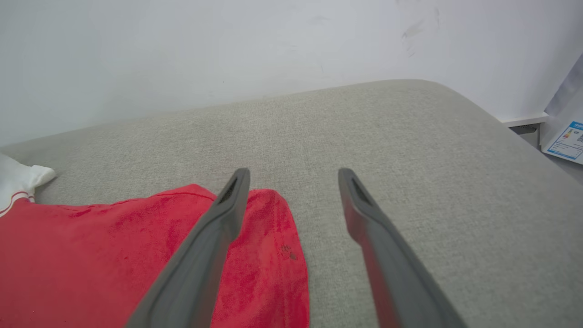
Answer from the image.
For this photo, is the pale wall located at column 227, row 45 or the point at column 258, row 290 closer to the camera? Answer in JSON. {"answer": "point at column 258, row 290"}
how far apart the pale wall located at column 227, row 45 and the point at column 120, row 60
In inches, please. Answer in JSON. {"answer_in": 9.2}
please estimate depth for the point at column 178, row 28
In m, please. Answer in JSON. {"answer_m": 0.437}
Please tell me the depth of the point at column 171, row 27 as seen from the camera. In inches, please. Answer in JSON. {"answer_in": 17.1}
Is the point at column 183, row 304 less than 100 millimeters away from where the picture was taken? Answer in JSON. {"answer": true}
